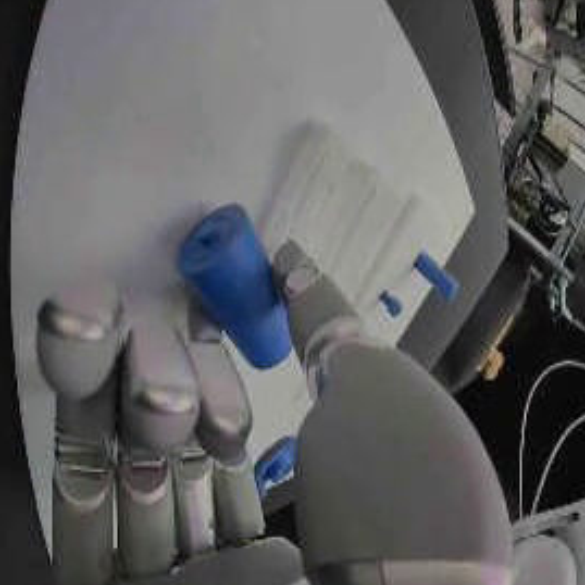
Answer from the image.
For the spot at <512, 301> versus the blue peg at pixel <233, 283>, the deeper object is the spot at <512, 301>.
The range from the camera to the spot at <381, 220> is twenty centimetres.
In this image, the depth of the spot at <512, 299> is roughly one hundred twenty centimetres.
